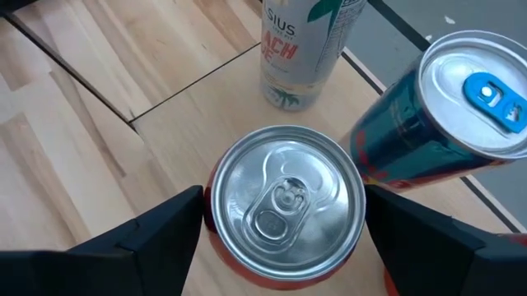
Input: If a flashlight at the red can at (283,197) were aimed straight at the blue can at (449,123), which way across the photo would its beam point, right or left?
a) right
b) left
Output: a
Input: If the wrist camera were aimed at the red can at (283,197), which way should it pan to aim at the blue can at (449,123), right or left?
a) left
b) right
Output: b
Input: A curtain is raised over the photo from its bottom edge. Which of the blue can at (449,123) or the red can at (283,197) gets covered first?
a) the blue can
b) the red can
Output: b
